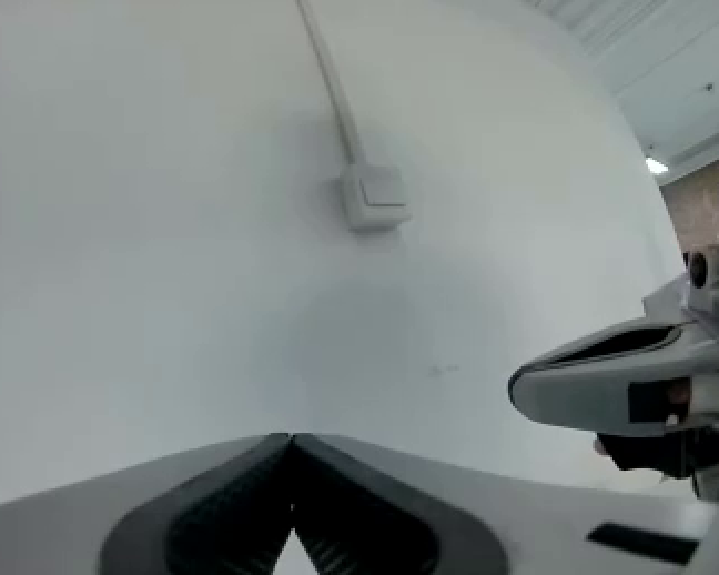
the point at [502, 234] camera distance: 63.1 centimetres
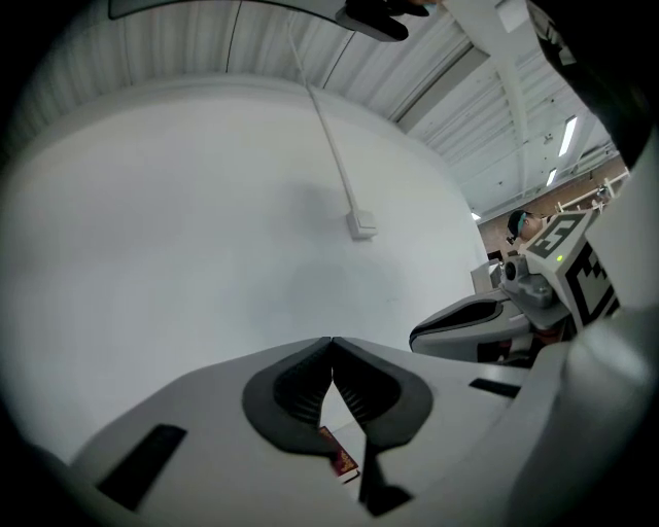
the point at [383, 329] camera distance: 44.2 centimetres
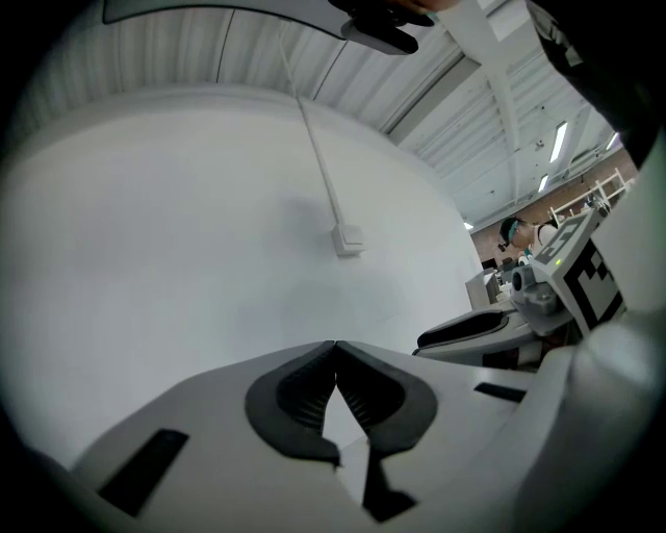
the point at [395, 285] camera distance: 54.9 centimetres
